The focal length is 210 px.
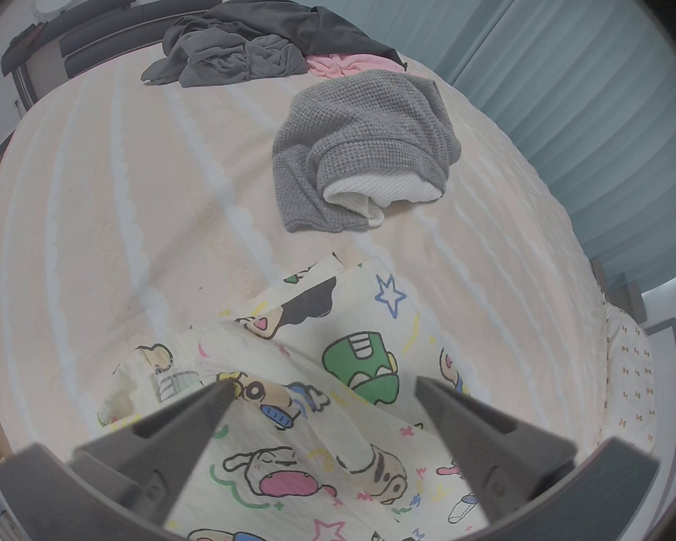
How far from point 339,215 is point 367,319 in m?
0.079

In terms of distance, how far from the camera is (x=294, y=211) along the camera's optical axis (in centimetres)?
14.4

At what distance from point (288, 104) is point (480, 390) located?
36.4cm

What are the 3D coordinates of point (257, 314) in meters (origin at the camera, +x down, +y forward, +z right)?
(0.025, 0.112, -0.046)

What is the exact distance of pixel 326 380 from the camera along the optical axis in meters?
0.092

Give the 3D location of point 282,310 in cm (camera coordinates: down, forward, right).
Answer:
(2.2, 10.9, -3.0)

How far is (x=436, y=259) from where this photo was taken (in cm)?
18.2

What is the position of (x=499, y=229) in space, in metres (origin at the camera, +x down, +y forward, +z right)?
(-0.060, 0.258, 0.235)

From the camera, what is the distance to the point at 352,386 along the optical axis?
0.102 m

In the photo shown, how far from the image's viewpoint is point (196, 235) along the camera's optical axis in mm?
122

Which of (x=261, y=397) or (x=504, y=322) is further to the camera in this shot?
(x=504, y=322)

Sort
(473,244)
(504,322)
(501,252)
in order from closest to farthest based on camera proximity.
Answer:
(504,322), (473,244), (501,252)

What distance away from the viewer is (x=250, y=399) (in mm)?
90

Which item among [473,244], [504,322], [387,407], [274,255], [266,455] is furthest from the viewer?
[473,244]

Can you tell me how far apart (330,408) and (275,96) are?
327 mm

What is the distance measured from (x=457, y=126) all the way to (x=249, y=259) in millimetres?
522

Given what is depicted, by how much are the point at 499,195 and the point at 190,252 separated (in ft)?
1.459

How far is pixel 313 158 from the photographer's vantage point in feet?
0.433

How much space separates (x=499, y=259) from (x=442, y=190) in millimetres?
117

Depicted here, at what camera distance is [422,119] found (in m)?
0.138

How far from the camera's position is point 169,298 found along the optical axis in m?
0.102

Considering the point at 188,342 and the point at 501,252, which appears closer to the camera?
the point at 188,342

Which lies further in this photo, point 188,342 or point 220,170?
point 220,170
